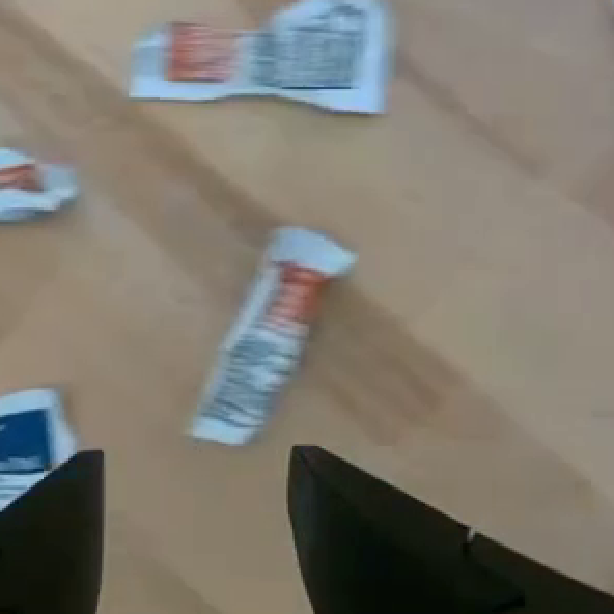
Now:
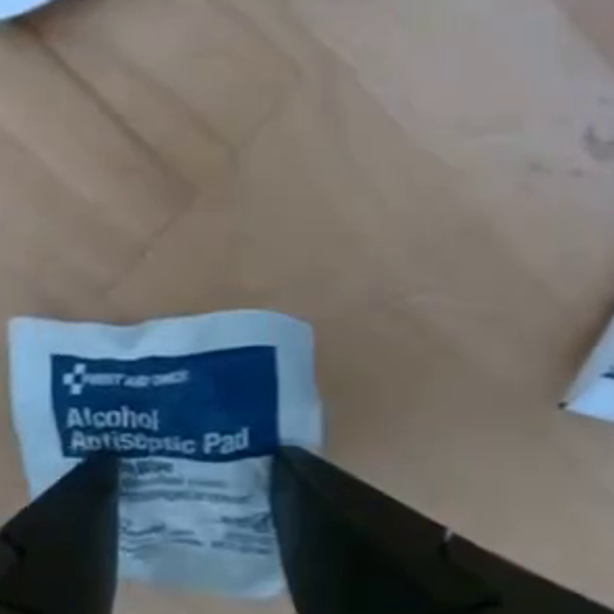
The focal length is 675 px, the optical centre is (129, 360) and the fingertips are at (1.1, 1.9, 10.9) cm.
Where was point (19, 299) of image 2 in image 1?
out of view
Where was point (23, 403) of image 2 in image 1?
out of view
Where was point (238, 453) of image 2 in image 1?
[34, 470]
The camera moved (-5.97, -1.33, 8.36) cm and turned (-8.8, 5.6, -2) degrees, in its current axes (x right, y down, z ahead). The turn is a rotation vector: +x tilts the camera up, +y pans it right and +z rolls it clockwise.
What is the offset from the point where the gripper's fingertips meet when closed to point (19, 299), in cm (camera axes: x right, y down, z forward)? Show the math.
Match in image 1: out of view, so can't triangulate
Estimated depth ≈ 9.8 cm
Right of the camera = (x - centre x) × depth / focal length = (19 - 129) × 9.8 / 675 = -1.6 cm
Down from the camera = (y - centre y) × depth / focal length = (299 - 360) × 9.8 / 675 = -0.9 cm
From the fingertips = (right, down, depth) - fingertips = (-1.6, -0.9, 9.8) - (1.1, 1.9, 10.9) = (-2.7, -2.8, -1.1) cm
Between the fingers? no
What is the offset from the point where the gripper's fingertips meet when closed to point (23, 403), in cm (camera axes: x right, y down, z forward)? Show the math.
Match in image 1: out of view, so can't triangulate
Estimated depth ≈ 10.1 cm
Right of the camera = (x - centre x) × depth / focal length = (23 - 129) × 10.1 / 675 = -1.6 cm
Down from the camera = (y - centre y) × depth / focal length = (403 - 360) × 10.1 / 675 = 0.6 cm
From the fingertips = (right, down, depth) - fingertips = (-1.6, 0.6, 10.1) - (1.1, 1.9, 10.9) = (-2.7, -1.3, -0.8) cm
Between the fingers? maybe
